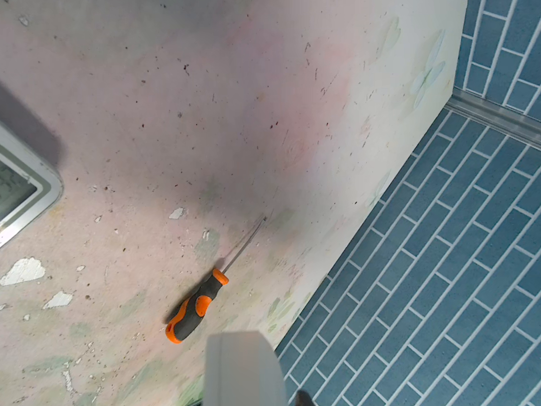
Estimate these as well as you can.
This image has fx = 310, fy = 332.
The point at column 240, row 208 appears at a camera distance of 30 centimetres.
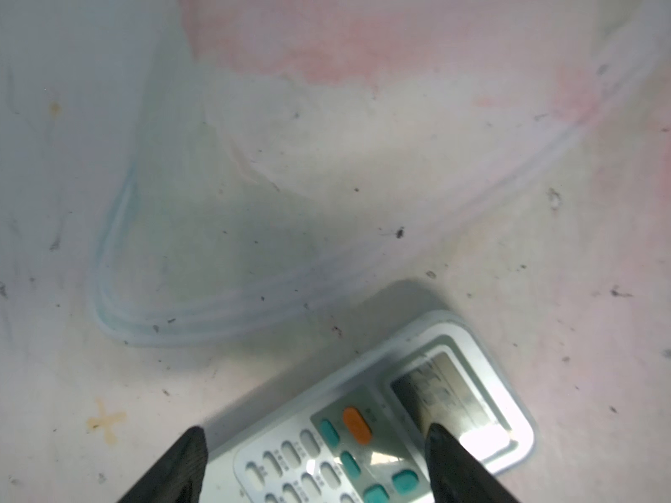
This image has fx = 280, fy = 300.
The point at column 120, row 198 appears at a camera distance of 13 centimetres.
